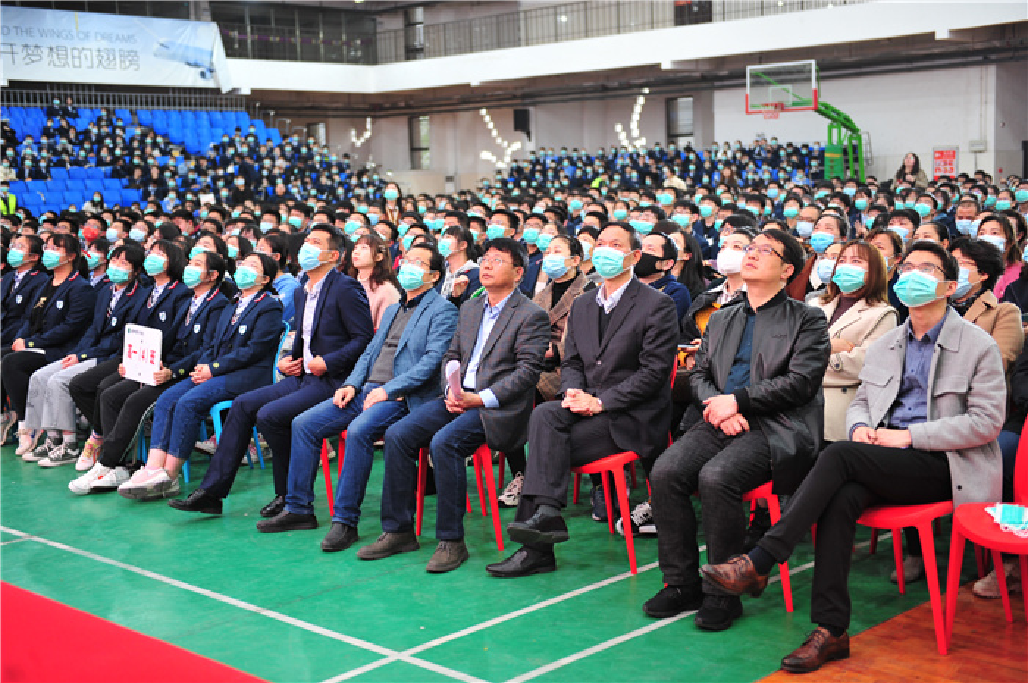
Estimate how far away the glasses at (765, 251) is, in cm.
480.9
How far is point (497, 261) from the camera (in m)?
5.864
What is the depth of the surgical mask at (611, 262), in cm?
530.4
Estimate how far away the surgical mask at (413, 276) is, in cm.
602.1
